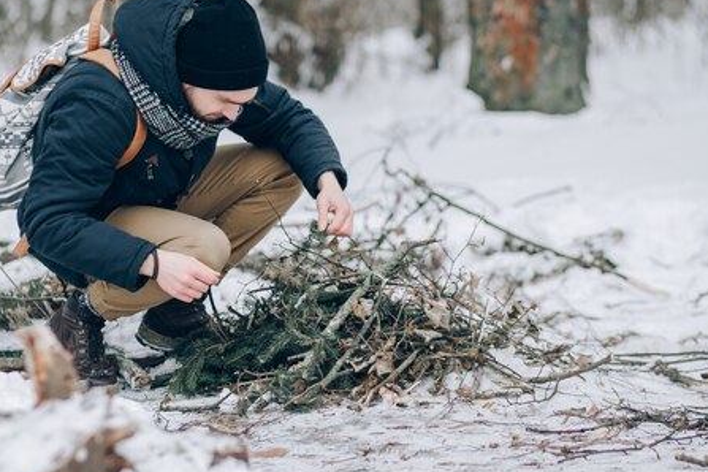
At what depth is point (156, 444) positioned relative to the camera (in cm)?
168

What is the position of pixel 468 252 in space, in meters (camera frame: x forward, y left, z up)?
(4.84, -0.53, -0.08)

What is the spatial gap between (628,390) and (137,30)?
1.72 m

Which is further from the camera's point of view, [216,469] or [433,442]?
[433,442]

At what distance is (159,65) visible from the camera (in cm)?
277

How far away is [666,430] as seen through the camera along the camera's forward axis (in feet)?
8.36

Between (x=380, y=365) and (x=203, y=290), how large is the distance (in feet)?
1.89

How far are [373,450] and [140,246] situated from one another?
2.62 feet

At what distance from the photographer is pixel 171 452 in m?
1.68

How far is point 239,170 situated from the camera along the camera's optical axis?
138 inches

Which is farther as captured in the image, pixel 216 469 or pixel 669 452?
pixel 669 452

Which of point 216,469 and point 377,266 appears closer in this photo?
point 216,469

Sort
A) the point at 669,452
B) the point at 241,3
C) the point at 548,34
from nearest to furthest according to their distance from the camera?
1. the point at 669,452
2. the point at 241,3
3. the point at 548,34

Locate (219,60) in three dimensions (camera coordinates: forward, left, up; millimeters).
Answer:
(2769, 363, 472)

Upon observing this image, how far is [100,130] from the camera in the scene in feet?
8.89

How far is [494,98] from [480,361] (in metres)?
4.94

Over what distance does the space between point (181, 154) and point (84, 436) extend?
65.0 inches

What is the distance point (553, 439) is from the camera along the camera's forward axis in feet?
8.17

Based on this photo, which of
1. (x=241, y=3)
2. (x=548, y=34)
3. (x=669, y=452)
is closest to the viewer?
(x=669, y=452)

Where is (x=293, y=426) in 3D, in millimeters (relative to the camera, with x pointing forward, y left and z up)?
(2689, 159, -503)

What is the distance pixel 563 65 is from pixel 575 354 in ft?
14.9

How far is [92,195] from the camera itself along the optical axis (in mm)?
2714

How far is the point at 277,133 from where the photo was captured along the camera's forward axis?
11.4 ft
